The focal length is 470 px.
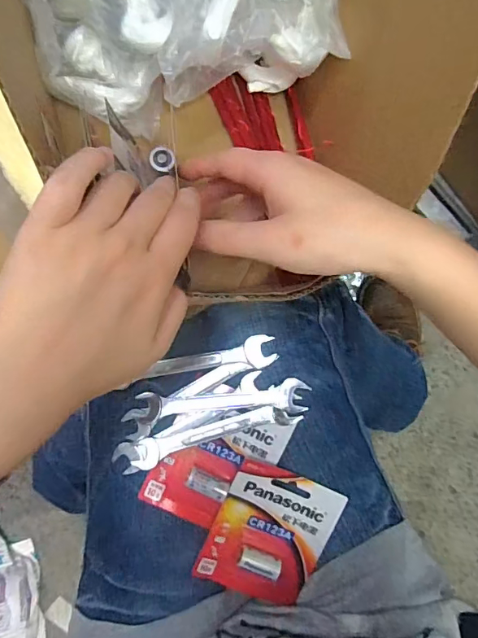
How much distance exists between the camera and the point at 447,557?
81.1 centimetres

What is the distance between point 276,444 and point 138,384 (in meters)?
0.124

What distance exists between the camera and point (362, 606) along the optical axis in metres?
0.387

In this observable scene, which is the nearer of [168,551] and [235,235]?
[235,235]

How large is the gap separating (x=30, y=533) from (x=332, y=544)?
2.007 feet

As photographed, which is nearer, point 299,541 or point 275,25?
point 275,25

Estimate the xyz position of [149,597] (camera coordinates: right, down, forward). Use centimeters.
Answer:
(-7.3, 22.6, 39.5)

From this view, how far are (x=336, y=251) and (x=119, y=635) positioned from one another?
1.193 feet

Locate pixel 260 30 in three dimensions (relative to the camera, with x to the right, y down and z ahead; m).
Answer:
(0.014, -0.185, 0.299)

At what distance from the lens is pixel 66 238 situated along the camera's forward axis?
20.6cm

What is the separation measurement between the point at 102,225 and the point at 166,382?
0.667ft

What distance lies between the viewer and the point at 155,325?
0.235 m

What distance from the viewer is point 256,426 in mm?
394

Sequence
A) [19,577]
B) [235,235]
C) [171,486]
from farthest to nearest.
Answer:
1. [19,577]
2. [171,486]
3. [235,235]

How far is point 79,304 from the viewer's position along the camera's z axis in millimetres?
207

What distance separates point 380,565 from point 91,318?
331 mm

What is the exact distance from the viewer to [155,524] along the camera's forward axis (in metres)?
0.396

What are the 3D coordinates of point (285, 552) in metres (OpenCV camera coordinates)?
(0.039, 0.192, 0.397)

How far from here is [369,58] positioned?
0.312m

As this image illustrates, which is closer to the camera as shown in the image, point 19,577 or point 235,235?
point 235,235

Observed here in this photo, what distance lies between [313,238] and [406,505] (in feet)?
2.463

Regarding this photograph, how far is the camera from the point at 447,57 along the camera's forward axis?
25.2cm

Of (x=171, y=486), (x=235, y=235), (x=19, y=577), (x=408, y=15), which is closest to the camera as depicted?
(x=235, y=235)
